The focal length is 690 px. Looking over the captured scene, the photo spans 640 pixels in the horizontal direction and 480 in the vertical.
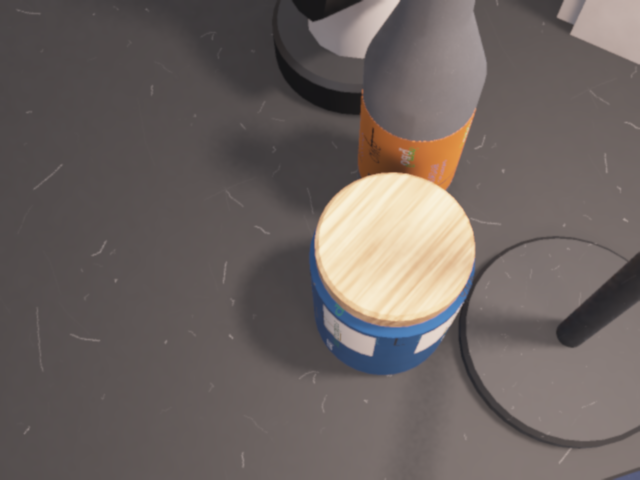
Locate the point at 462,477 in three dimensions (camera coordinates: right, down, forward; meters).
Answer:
(0.082, 0.136, 0.397)

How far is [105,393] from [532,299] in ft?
0.870

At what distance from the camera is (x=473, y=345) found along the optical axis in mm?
412

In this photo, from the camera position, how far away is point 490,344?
41.2 cm

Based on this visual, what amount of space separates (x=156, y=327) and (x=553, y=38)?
35.1 cm

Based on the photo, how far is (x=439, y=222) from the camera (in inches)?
13.13

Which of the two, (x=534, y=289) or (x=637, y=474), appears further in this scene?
(x=637, y=474)

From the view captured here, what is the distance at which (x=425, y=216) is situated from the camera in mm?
335

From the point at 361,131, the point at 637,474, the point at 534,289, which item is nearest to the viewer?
the point at 361,131

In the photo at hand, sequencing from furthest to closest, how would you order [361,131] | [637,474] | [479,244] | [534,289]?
[637,474] → [479,244] → [534,289] → [361,131]

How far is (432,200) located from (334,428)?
0.155 meters

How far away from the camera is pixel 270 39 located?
0.518 metres

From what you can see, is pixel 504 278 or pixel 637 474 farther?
pixel 637 474

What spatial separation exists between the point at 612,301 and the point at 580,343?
73 mm

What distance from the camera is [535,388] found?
0.402 metres

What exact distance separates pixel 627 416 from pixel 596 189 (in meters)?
0.152

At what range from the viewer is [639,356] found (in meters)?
0.407

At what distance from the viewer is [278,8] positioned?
48.5cm

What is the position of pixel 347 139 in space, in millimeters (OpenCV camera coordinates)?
(19, -70, 484)

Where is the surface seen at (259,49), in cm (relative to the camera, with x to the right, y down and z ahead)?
(-4.5, -14.1, 51.5)

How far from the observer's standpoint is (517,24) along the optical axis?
51.9cm

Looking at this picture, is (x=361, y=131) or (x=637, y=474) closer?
(x=361, y=131)

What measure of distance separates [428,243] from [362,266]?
0.034m
